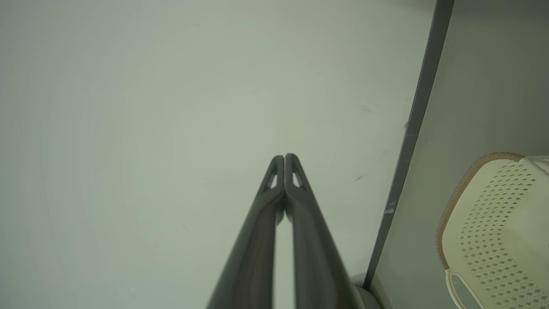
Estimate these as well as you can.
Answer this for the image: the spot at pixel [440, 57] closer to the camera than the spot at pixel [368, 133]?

Yes

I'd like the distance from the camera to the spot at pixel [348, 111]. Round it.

Approx. 62 cm

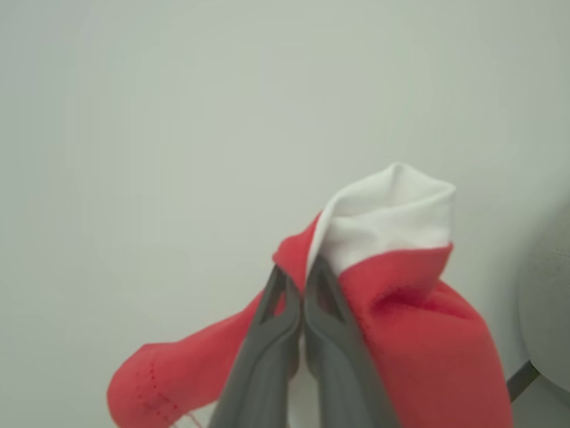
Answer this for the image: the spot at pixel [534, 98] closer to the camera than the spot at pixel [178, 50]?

No

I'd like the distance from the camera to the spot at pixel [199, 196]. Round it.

Approx. 42 cm

